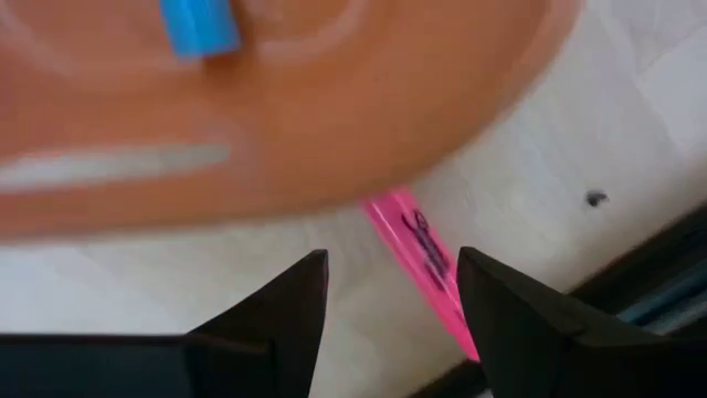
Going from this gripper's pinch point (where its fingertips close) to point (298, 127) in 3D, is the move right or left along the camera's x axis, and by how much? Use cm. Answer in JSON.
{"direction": "left", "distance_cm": 3.1}

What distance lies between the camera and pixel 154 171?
135 millimetres

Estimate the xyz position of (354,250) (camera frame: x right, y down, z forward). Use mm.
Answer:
(0, 21, 153)

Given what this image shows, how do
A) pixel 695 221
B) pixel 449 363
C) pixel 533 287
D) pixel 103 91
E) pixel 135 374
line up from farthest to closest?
pixel 449 363, pixel 695 221, pixel 103 91, pixel 533 287, pixel 135 374

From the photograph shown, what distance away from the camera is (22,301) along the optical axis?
6.31 inches

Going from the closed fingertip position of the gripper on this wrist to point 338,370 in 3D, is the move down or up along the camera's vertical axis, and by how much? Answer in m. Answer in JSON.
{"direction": "down", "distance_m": 0.071}

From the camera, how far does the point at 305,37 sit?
0.118 m

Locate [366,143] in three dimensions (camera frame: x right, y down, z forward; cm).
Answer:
(0.4, -2.1, 13.2)

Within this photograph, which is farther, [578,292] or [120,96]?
[578,292]

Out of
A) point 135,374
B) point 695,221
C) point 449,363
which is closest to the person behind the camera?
point 135,374

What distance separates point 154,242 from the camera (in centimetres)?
14.8

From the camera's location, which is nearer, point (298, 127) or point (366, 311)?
point (298, 127)

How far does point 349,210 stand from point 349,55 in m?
0.058

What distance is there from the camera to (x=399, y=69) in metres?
0.123

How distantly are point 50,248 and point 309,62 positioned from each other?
0.134 meters

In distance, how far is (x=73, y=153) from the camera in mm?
131

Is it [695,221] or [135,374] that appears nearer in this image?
[135,374]

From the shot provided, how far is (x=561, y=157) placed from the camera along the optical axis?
0.454 ft

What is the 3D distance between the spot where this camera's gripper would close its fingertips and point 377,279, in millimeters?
54

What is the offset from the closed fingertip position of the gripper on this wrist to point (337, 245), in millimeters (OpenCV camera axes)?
(-18, 1, 42)

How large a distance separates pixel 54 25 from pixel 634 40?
0.628 feet

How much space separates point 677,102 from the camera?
13.1 cm

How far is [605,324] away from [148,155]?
0.477ft

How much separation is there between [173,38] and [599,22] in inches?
5.37

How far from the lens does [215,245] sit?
150 mm

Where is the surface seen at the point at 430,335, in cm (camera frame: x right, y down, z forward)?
(3.7, 6.7, 17.7)

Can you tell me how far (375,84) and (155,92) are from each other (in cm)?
7.7
